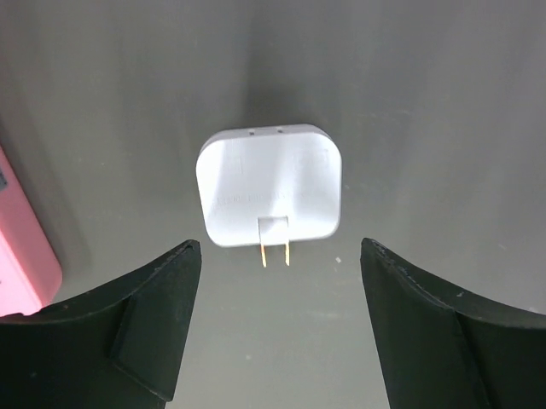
Question: Should the operator aim the camera further left or right to push the pink power strip out of the frame sooner?
A) left B) right
Answer: B

Question: If this photo were flipped horizontally, which side would the pink power strip be on, left or right?
A) left B) right
Answer: B

Question: Which of the white two-prong adapter or the pink power strip would a wiper moving upward from the image's bottom border reach sooner?
A) the pink power strip B) the white two-prong adapter
Answer: A

Question: In top-left-origin pixel coordinates, is the y of the white two-prong adapter minus the y of the pink power strip negative or positive?
A) negative B) positive
Answer: A

